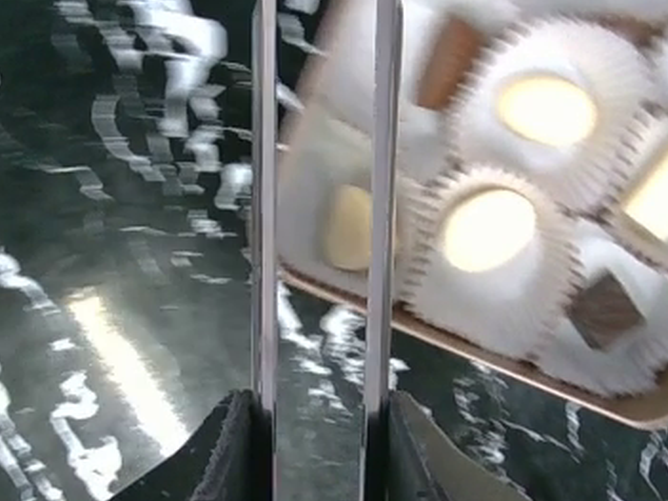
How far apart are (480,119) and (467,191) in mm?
29

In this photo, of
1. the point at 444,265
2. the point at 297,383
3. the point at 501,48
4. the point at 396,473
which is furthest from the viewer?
the point at 297,383

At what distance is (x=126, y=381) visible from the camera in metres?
0.34

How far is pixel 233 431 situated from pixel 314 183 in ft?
0.68

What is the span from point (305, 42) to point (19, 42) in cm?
12.0

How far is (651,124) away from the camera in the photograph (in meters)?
0.30

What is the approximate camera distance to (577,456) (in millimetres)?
352

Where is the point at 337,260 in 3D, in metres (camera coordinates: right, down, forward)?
(0.002, 0.004, 0.312)

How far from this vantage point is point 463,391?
0.35 metres

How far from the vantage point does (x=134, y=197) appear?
32.9 cm

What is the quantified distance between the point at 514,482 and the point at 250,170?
7.67 inches

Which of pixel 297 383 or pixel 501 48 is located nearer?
pixel 501 48

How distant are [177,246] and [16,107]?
90 millimetres

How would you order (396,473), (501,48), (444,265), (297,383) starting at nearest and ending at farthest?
(396,473) < (501,48) < (444,265) < (297,383)

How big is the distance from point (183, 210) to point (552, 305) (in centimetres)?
16.3

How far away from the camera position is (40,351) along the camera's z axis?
1.125 feet

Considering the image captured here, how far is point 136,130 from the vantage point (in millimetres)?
324

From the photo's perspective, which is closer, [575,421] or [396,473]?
[396,473]

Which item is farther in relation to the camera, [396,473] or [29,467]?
[29,467]

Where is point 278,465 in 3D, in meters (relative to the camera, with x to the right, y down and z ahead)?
(-0.027, 0.104, 0.354)

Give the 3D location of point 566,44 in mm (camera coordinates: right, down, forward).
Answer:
(88, -78, 290)

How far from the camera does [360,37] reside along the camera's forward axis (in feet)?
1.03

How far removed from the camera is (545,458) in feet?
1.16
